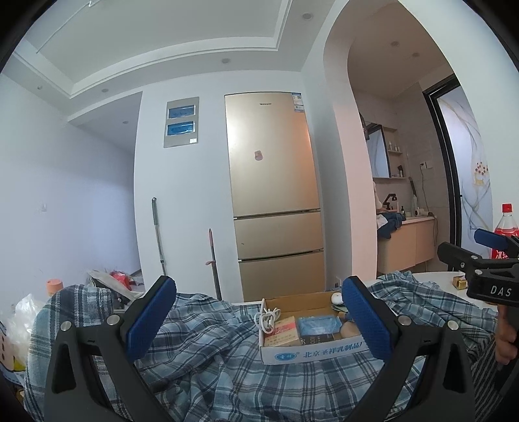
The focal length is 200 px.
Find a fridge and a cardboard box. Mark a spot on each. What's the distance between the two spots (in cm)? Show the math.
Fridge: pixel (276, 208), depth ~ 114.6 cm
Cardboard box: pixel (312, 304), depth ~ 41.3 cm
Offset in the image plane ~ 25.2 cm
Depth offset = 114.6 - 41.3 = 73.3 cm
Distance = sqrt(offset in the image plane**2 + depth offset**2) = sqrt(25.2**2 + 73.3**2) = 77.5 cm
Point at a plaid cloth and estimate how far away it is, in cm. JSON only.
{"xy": [202, 366], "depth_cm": 22.6}
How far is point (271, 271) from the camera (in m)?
1.139
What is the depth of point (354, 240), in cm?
127.6
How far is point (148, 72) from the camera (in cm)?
135.5
